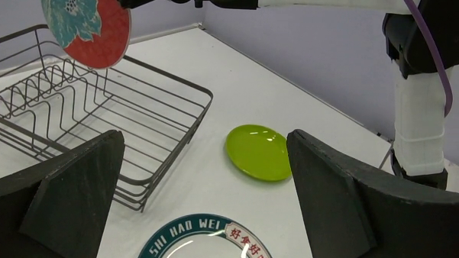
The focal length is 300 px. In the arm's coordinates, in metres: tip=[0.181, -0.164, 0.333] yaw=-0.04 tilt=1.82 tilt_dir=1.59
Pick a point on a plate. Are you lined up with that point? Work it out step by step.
Plate: at (198, 246)
Where the gripper would land, going straight down: below the picture
Gap right in the picture ≈ 0.048 m
Gap up in the picture ≈ 0.116 m
Picture right, in the arm's axes = (cos(yaw), sin(yaw)) = (cos(-0.04), sin(-0.04)) = (0.999, -0.040)
Picture up, in the arm's axes = (-sin(yaw), cos(yaw)) = (0.040, 0.999)
Move = gap right × picture right + gap up × picture up = 0.048 × (0.999, -0.040) + 0.116 × (0.040, 0.999) = (0.053, 0.114) m
New position = tip + move = (0.181, -0.164) + (0.053, 0.114) = (0.234, -0.050) m
Length of the move = √(0.053² + 0.114²) = 0.126 m
Lined up (within 0.02 m)? 0.126 ≥ 0.02, so no
